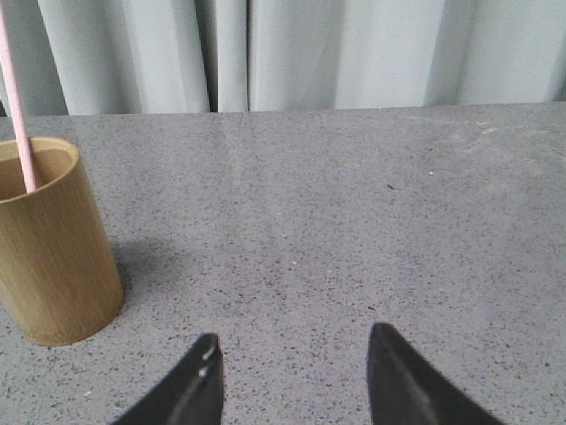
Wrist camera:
Getting the TCP in line with the pink chopstick takes 18.5 cm left and 5.4 cm up.
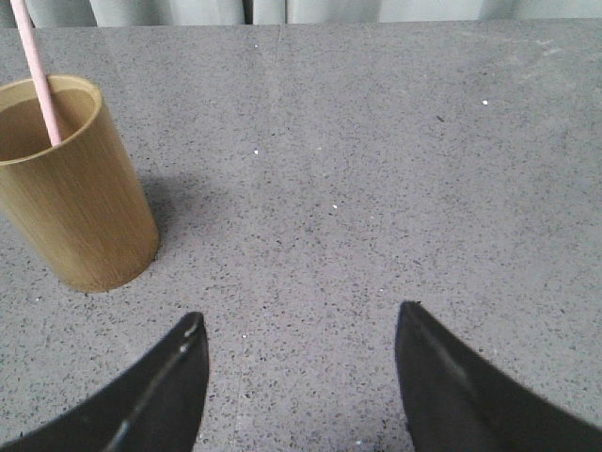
Getting the TCP in line with the pink chopstick takes 16.0 cm left and 6.4 cm up.
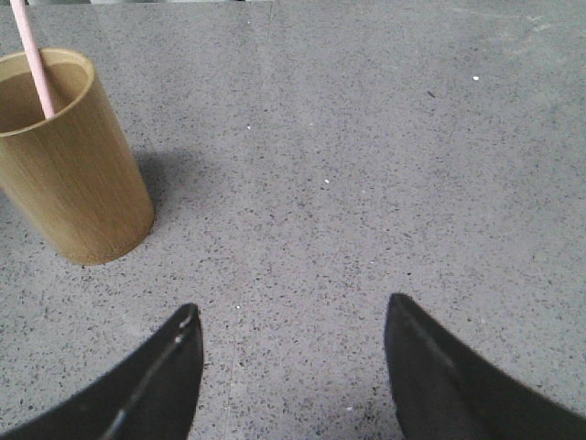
Getting the TCP in line with the pink chopstick takes 16.0 cm left and 6.4 cm up.
